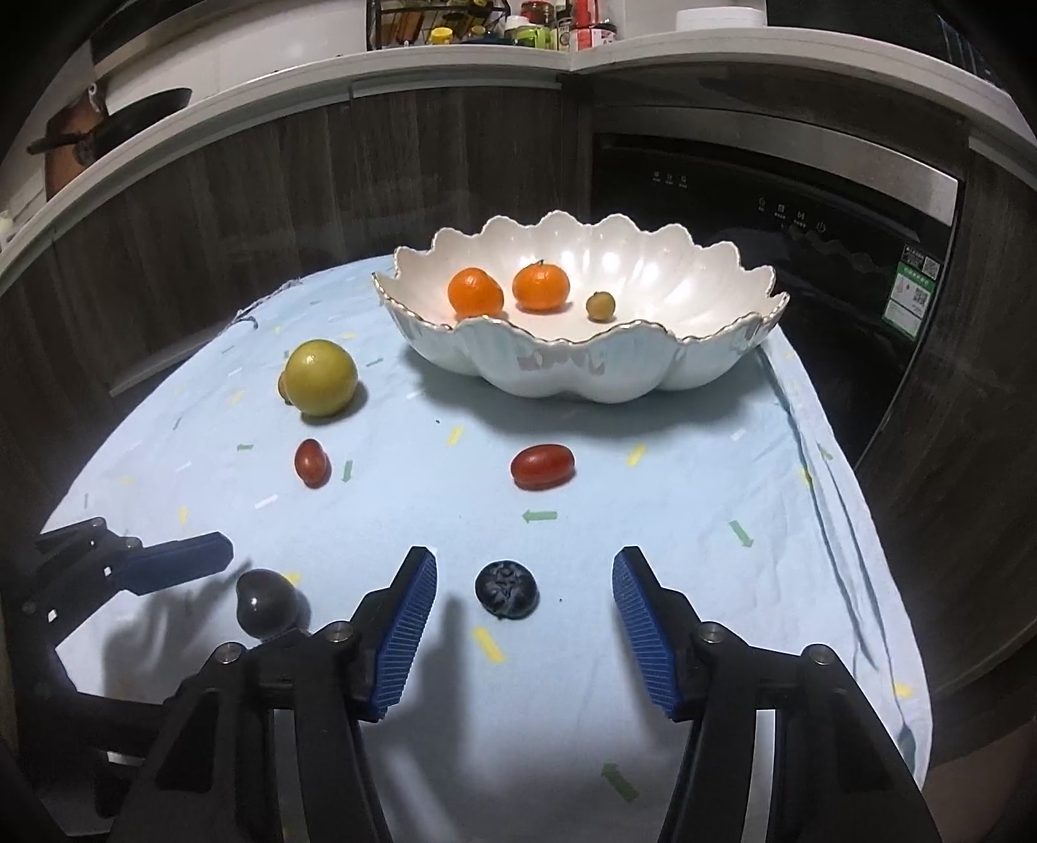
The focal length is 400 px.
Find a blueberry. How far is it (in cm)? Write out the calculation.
Position in the image: (506, 591)
Edges: (483, 606), (532, 574)
Span in the image = √((532 - 483)² + (606 - 574)²) = 59 px
Real span ≈ 2.1 cm
Depth = focal length · real span / span in the image = 400 · 2.1 / 59 = 14.2 cm
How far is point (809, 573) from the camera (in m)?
0.132
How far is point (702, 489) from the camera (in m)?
0.173
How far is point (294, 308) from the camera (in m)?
0.372
